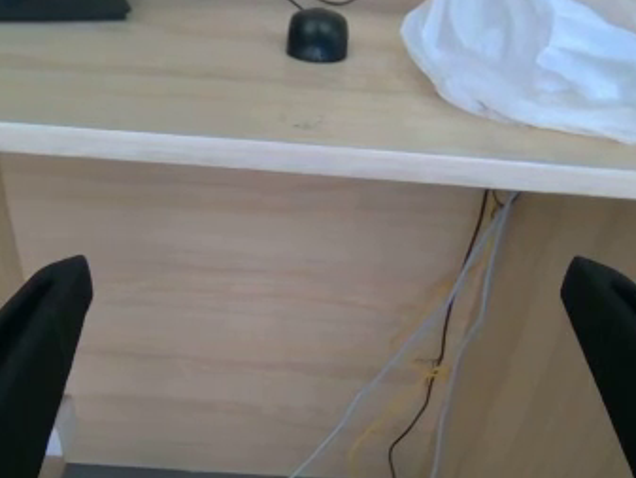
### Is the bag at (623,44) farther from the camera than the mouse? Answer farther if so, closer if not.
Closer.

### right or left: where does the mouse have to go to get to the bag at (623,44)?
Right.

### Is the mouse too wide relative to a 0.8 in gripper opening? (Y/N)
Y.

